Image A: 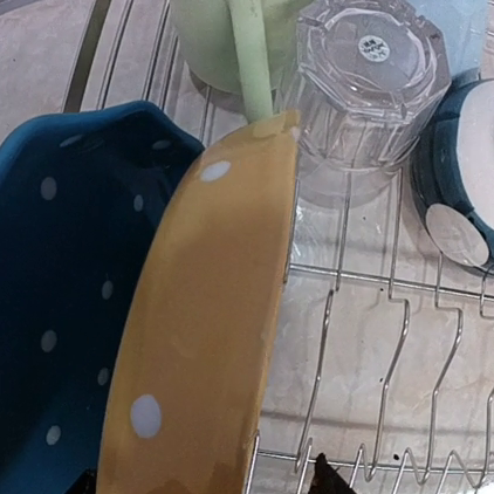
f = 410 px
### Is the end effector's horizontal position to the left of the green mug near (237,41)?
yes

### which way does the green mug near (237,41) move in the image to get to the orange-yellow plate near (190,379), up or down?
down

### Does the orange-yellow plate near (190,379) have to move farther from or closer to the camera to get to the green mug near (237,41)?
farther

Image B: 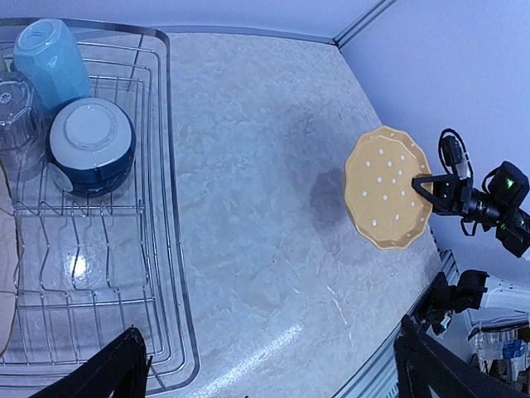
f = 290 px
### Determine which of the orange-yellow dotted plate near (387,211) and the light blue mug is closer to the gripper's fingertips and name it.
the light blue mug

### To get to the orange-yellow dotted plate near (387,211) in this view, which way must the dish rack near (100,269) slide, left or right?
right

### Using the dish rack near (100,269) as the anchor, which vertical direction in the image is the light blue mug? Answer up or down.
up

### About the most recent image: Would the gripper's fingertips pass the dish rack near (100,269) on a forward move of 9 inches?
yes

